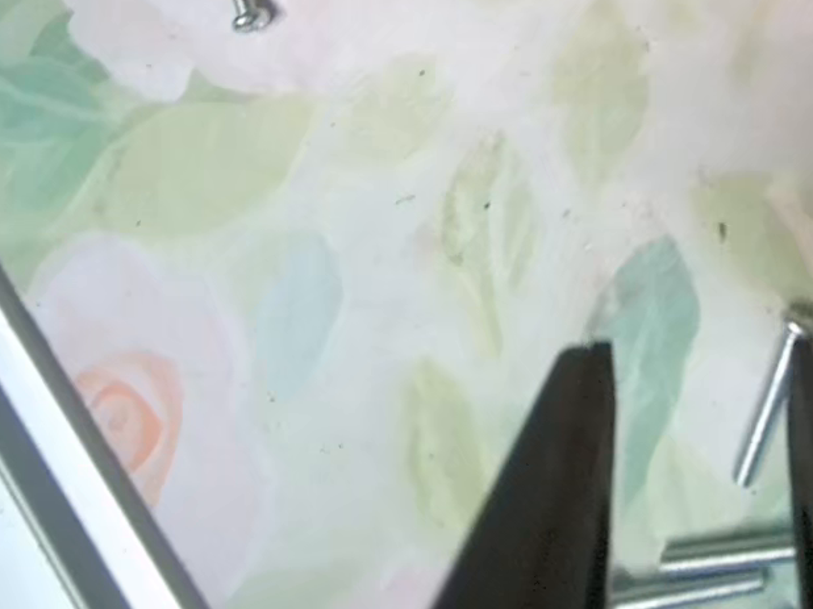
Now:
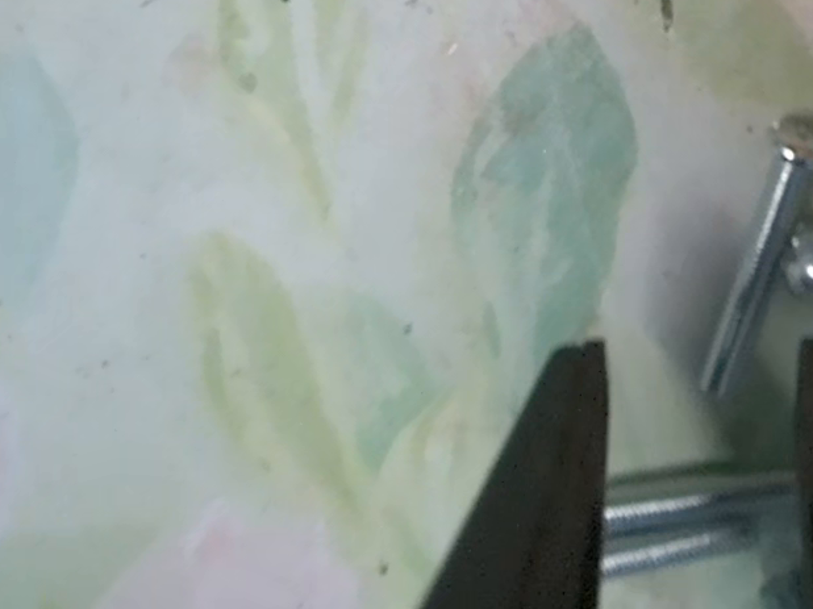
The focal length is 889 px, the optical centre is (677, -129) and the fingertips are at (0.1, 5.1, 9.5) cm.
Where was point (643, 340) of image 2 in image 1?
[698, 448]
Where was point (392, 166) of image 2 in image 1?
[544, 320]
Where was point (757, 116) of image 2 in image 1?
[774, 302]
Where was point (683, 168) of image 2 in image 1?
[727, 333]
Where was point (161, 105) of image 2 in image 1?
[398, 270]
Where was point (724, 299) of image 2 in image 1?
[751, 423]
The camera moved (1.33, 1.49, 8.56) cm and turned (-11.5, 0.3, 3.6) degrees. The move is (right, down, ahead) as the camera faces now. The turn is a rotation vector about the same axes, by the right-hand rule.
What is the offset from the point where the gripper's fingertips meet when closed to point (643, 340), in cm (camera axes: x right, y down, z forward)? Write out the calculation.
Match in image 1: (698, 448)
Lens distortion: small, but non-square pixels can throw off triangulation
Depth ~ 11.4 cm
Right of the camera ~ -0.4 cm
Down from the camera ~ 5.6 cm
From the fingertips = (right, down, depth) - fingertips = (-0.4, 5.6, 11.4) - (0.1, 5.1, 9.5) = (-0.5, 0.5, 1.9) cm
Between the fingers? maybe
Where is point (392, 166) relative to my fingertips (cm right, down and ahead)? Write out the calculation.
Match in image 1: (544, 320)
Lens distortion: small
With the camera's turn undone = (544, 320) rotated by (11.5, -0.3, -3.6) degrees = (570, 121)
Parallax in x = 570 - 392 = 178 px
Pixels from centre = 570 - 677 = -107 px
Depth = (focal length * move right - pixels from centre * move ahead) / parallax = (889 * 1.33 - (-107) * 8.56) / 178 = (1182.37 - (-915.92)) / 178 = 2098.29 / 178 = 11.8 cm
Right of the camera ~ -3.8 cm
Down from the camera ~ 3.7 cm
From the fingertips = (right, down, depth) - fingertips = (-3.8, 3.7, 11.8) - (0.1, 5.1, 9.5) = (-3.9, -1.4, 2.3) cm
Between the fingers? no
